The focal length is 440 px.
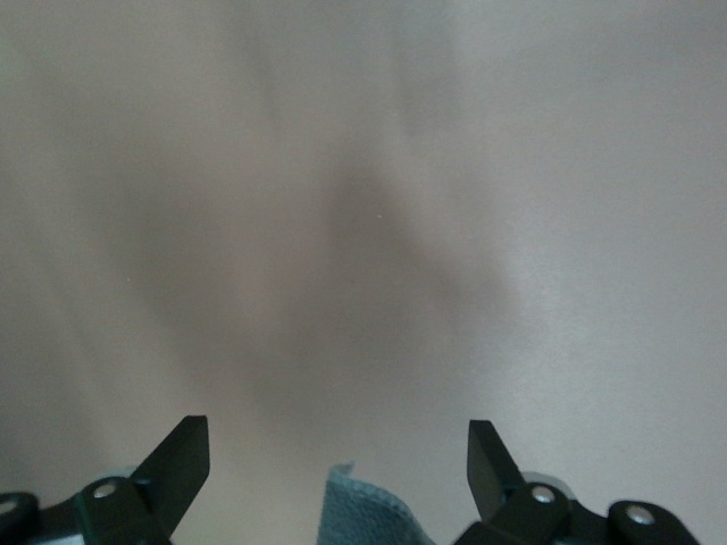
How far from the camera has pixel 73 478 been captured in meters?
0.525

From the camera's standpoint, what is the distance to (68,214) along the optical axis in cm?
40.4

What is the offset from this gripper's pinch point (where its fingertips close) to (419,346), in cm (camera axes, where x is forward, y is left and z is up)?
(21.6, -5.6, 0.2)

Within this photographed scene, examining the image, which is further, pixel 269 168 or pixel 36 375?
pixel 36 375

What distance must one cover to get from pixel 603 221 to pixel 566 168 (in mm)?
49

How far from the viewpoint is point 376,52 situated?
1.024 ft

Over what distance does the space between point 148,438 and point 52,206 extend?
0.260 metres

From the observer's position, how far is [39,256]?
426 mm

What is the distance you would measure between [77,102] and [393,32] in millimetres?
270

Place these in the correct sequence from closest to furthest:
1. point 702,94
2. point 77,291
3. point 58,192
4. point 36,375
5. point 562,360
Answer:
point 702,94 → point 562,360 → point 58,192 → point 77,291 → point 36,375

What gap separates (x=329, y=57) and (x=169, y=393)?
0.357 meters

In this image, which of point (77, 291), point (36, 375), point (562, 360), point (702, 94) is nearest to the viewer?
point (702, 94)

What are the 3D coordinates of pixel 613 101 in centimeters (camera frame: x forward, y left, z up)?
(29.4, -16.7, 11.9)

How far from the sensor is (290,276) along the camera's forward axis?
38.2 centimetres

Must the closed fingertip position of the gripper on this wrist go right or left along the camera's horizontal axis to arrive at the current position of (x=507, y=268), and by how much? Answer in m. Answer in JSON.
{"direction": "right", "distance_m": 0.120}

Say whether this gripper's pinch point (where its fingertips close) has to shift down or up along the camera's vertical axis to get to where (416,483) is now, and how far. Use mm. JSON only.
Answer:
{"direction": "down", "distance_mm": 139}

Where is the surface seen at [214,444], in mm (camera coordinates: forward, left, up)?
(463, 162, -177)

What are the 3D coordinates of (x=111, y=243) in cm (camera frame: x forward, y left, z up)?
(40.6, 23.7, 3.1)

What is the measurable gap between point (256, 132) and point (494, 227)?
20.1 centimetres

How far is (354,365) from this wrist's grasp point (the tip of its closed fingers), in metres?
0.235

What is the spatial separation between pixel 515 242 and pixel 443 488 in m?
0.250

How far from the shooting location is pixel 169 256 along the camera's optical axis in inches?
15.67

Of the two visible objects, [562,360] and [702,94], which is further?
[562,360]

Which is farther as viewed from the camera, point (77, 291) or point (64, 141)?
point (77, 291)

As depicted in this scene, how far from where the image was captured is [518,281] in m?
0.346

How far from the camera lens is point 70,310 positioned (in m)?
0.441

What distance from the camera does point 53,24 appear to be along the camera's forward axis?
1.144ft
